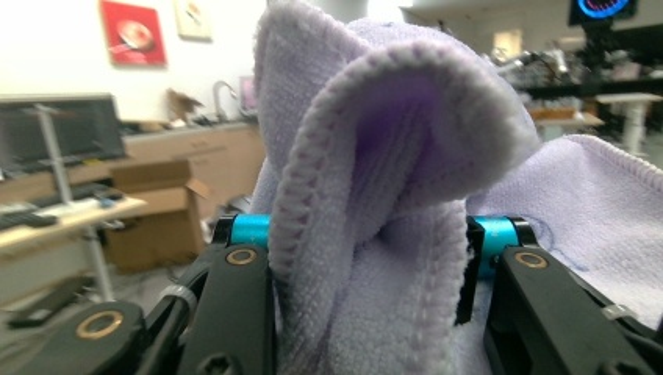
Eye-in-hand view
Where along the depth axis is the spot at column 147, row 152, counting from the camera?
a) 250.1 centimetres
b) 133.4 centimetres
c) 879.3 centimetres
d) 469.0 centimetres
a)
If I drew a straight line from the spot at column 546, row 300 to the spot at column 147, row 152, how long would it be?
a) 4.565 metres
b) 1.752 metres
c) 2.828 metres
c)
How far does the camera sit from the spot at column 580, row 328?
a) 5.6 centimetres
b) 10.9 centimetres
a)
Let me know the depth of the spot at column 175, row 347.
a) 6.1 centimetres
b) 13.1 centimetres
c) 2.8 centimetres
a)
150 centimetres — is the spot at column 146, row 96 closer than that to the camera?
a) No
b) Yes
a)
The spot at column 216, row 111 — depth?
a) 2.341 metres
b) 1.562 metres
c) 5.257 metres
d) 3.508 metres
d)
